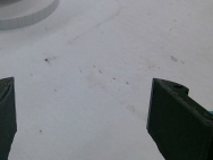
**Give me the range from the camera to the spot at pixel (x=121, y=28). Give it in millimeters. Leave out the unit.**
329

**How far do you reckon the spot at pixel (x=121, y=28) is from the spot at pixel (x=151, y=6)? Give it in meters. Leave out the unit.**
0.081

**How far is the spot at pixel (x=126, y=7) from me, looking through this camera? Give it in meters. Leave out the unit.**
0.368

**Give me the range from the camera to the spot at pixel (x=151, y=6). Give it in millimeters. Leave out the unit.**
381

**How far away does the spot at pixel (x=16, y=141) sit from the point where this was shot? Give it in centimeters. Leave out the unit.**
19.1

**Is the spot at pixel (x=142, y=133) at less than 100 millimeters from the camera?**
No.

